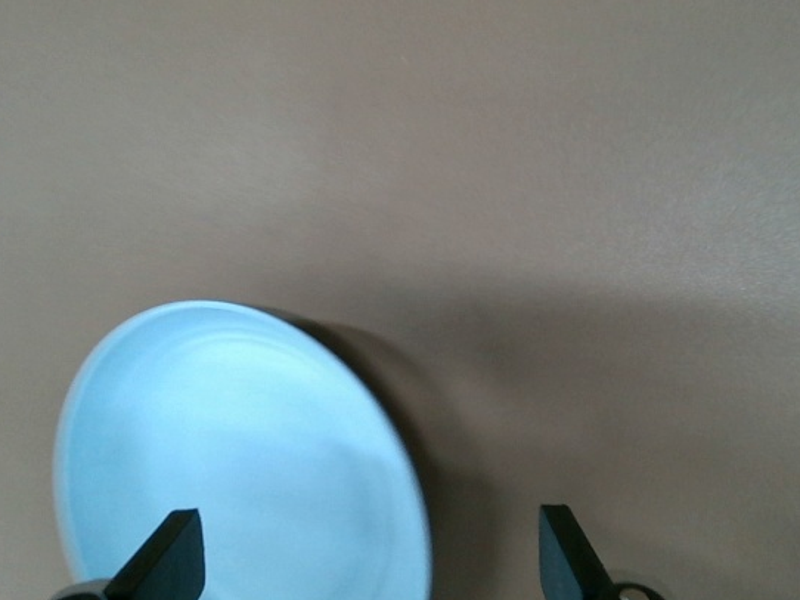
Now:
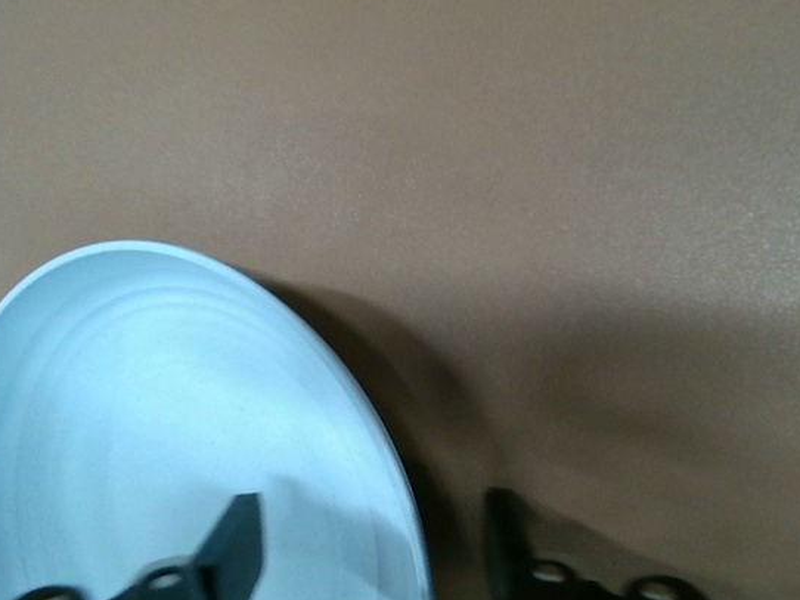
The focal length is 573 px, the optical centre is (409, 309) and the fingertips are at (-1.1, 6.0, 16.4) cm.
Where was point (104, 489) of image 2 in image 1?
[180, 473]
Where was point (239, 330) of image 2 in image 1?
[282, 357]
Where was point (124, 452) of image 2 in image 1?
[196, 446]
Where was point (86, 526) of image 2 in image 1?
[168, 500]
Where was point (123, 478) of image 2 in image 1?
[195, 464]
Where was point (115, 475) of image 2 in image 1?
[189, 462]
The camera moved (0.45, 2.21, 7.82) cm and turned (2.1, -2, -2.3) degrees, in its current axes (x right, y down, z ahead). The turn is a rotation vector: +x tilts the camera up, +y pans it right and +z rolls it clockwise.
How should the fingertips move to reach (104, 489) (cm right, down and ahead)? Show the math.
In image 1: (180, 473)
Lens distortion: small
Corrected for the turn = (180, 473) rotated by (-2.1, 2, 2.3) degrees = (194, 485)
Parallax in x = 194 - 104 = 90 px
Pixels from centre = 194 - 409 = -215 px
Depth = (focal length * move right - pixels from centre * move ahead) / parallax = (573 * 0.45 - (-215) * 7.82) / 90 = (257.85 - (-1681.3)) / 90 = 1939.15 / 90 = 21.5 cm
Right of the camera: about -11.5 cm
Down from the camera: about 6.9 cm
From the fingertips = (right, down, depth) - fingertips = (-11.5, 6.9, 21.5) - (-1.1, 6.0, 16.4) = (-10.4, 0.9, 5.1) cm
Between the fingers? no
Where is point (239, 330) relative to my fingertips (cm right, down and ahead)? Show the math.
In image 1: (282, 357)
Lens distortion: small
Corrected for the turn = (282, 357) rotated by (-2.1, 2, 2.3) degrees = (300, 373)
Parallax in x = 300 - 239 = 61 px
Pixels from centre = 300 - 409 = -109 px
Depth = (focal length * move right - pixels from centre * move ahead) / parallax = (573 * 0.45 - (-109) * 7.82) / 61 = (257.85 - (-852.38)) / 61 = 1110.23 / 61 = 18.2 cm
Right of the camera = (x - centre x) * depth / focal length = (239 - 409) * 18.2 / 573 = -5.4 cm
Down from the camera = (y - centre y) * depth / focal length = (330 - 309) * 18.2 / 573 = 0.7 cm
From the fingertips = (right, down, depth) - fingertips = (-5.4, 0.7, 18.2) - (-1.1, 6.0, 16.4) = (-4.3, -5.3, 1.8) cm
Between the fingers? no
